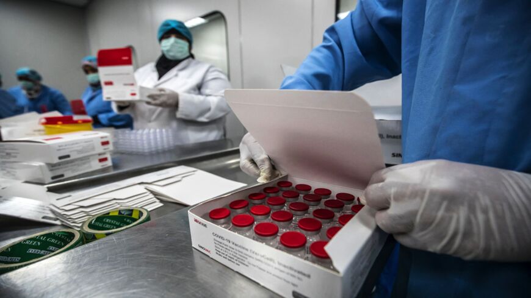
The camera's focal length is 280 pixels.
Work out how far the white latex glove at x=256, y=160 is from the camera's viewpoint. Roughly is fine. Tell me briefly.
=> In this image, the depth of the white latex glove at x=256, y=160 is roughly 12 in.
